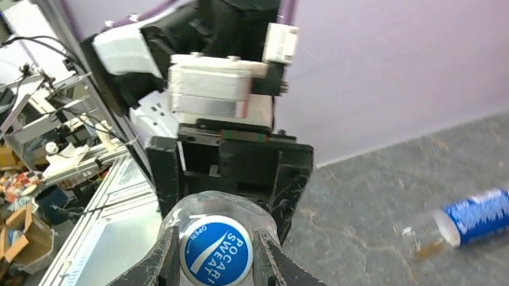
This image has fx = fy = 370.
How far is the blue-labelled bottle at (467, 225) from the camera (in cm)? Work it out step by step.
Actual span ~ 5.6 cm
Edges: (458, 200), (473, 241)
Apparent span = sqrt((473 - 458)**2 + (241 - 200)**2) = 44 px
Distance from the camera = focal length * actual span / apparent span = 370 * 5.6 / 44 = 47.1 cm
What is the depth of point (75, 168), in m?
1.360
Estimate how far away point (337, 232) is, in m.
0.612
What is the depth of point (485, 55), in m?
0.697
